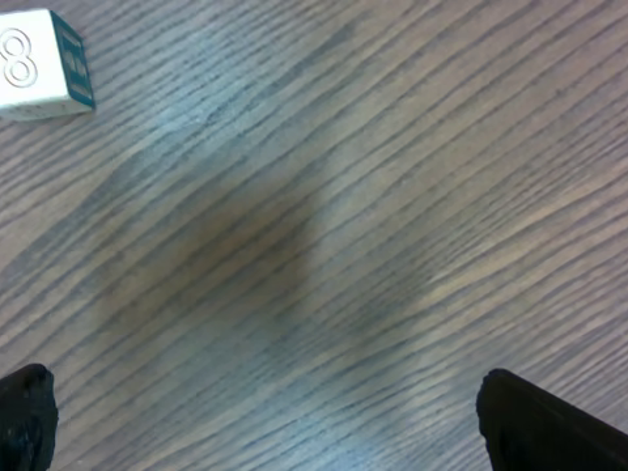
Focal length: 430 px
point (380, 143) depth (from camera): 19.3 centimeters
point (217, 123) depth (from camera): 17.8 centimeters
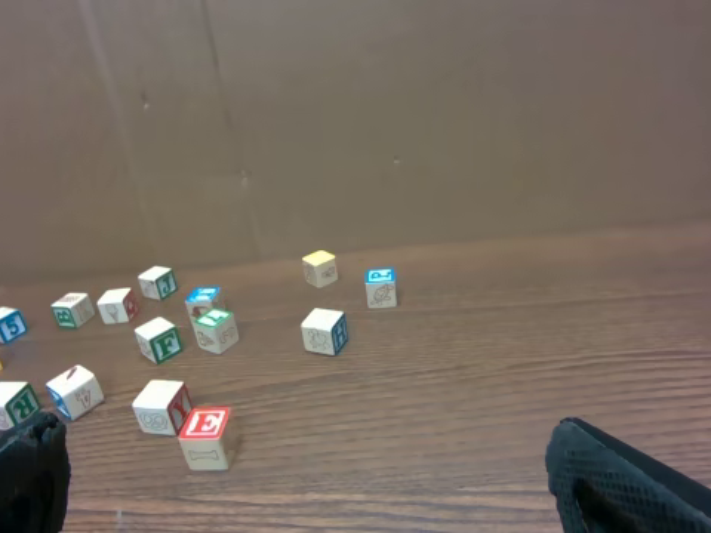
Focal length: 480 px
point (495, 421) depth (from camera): 34.5 centimeters
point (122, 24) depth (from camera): 51.9 centimeters
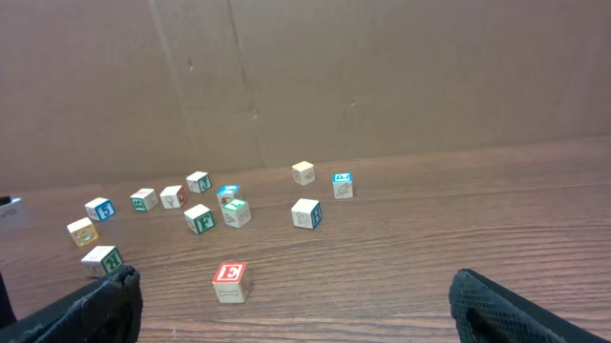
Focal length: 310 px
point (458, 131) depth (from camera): 57.5 centimeters
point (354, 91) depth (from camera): 56.5 centimeters
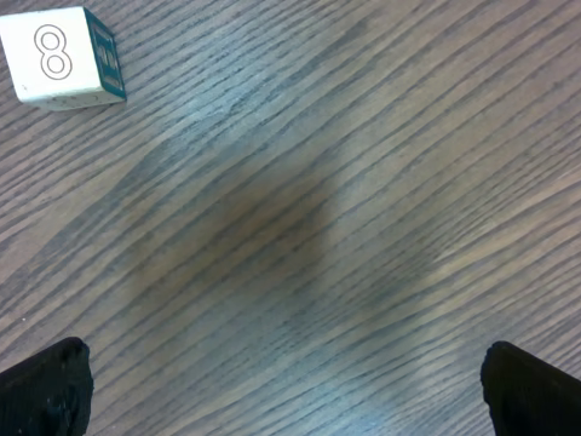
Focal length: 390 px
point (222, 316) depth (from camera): 19.3 centimeters
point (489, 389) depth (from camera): 9.2 centimeters
